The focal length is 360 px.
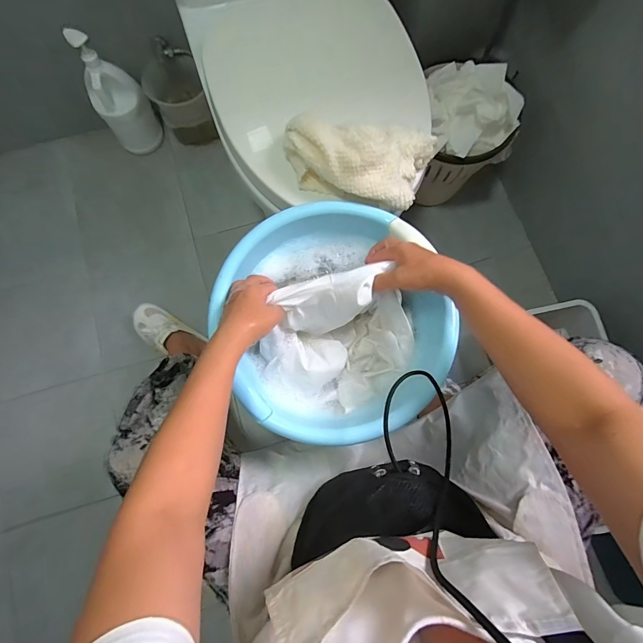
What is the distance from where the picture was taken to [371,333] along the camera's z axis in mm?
556

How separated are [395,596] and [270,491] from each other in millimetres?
291

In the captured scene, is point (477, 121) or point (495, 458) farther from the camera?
point (477, 121)

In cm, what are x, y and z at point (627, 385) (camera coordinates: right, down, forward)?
(36.2, 7.6, 42.1)

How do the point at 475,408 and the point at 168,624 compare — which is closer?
the point at 168,624

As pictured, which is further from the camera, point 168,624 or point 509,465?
point 509,465

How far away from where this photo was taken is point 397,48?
2.050 feet

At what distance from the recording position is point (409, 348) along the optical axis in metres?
0.562

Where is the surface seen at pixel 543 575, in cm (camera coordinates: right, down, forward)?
(15.5, 17.8, 24.9)

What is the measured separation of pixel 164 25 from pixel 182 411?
105.7cm

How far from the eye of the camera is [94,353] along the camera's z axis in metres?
0.952

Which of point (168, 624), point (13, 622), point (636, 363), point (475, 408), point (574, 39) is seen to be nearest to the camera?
point (168, 624)

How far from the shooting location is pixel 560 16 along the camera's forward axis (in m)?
0.712

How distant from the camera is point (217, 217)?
102.1cm

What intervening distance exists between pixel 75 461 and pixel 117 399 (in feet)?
0.611

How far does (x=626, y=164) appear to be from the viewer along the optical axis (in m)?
0.745

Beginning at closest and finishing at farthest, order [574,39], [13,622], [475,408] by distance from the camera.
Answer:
[475,408] < [574,39] < [13,622]

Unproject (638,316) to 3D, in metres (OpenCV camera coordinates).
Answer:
(0.699, -0.010, 0.783)

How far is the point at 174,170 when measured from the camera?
106.1 cm

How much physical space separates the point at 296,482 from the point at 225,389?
22.7 centimetres

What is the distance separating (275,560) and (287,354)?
0.885ft

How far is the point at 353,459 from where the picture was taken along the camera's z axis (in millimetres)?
661

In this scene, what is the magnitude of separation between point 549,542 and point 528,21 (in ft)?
3.222
